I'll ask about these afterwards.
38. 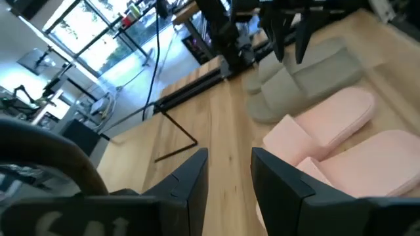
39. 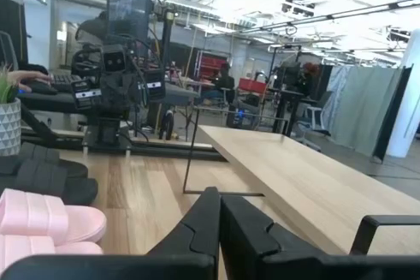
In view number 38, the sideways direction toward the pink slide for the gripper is right.
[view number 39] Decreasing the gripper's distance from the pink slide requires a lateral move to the left.
